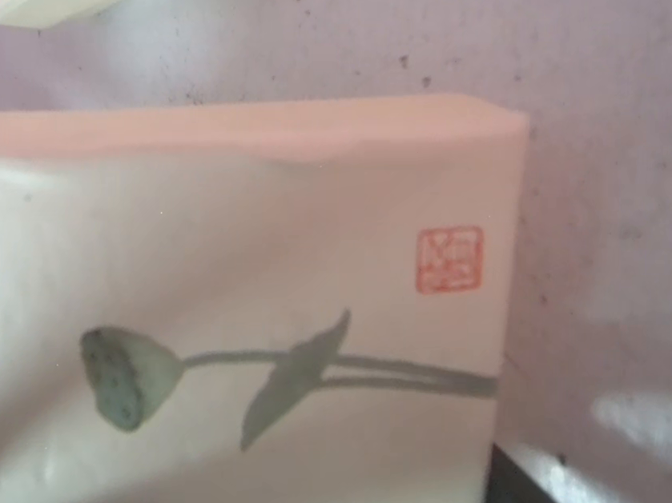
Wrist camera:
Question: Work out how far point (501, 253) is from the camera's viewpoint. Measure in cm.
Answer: 7.4cm.

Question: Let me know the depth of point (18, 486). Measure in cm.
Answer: 7.0cm.

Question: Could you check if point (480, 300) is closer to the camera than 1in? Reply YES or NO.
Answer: NO.

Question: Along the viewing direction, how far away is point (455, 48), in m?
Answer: 0.113m.

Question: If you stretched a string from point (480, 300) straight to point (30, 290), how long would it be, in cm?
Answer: 5.7cm.

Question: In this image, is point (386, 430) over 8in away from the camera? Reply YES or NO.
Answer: NO.

